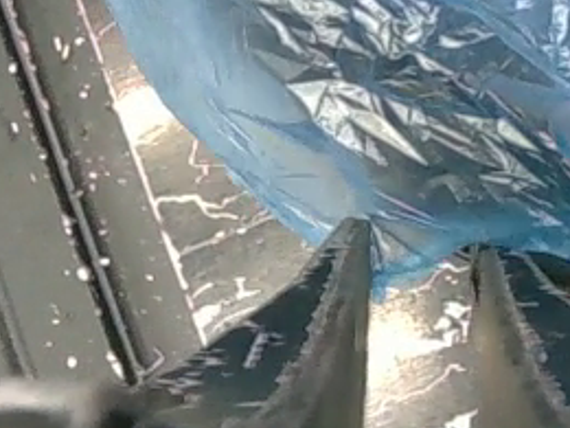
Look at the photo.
Query: Say the depth of pixel column 422, row 77. Report lengths in cm. Number only.
Result: 13.0
Query: I need to know: is pixel column 479, row 44 nearer the camera than pixel column 55, row 334 is? (yes/no)
Result: yes
Query: How much distance separates the camera from pixel column 452, row 312? Report lengths in cm. Number only.
Result: 41.9
Query: What's the camera's distance to pixel column 360, row 299? Report lengths in cm. Number only.
Result: 13.4
Query: Is pixel column 283, row 148 more than 20 centimetres from where the picture was taken? (yes/no)
Result: no
Query: What is the depth value of pixel column 29, row 14? Report lengths in cm. Number only.
Result: 47.5
Query: If I drew a straight line from pixel column 55, row 334 to pixel column 422, row 77, how long would it be? Report lengths in cm. Number only.
Result: 36.3
Query: Distance between pixel column 360, row 299 and pixel column 479, row 44 please
Report lengths in cm. Number only.
Result: 4.3
